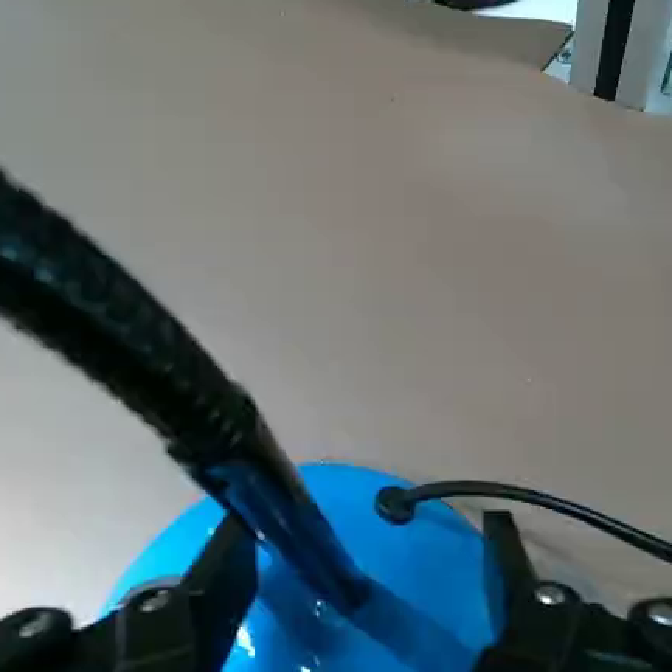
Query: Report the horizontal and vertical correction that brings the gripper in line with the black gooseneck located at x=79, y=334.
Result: Left 16 mm, up 66 mm
